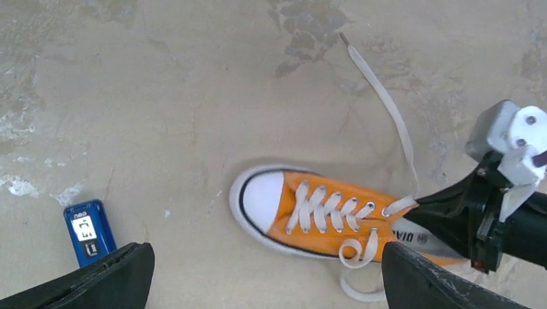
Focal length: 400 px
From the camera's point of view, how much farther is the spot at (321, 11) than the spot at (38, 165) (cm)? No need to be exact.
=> 11
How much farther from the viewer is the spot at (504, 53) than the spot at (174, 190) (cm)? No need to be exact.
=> 18
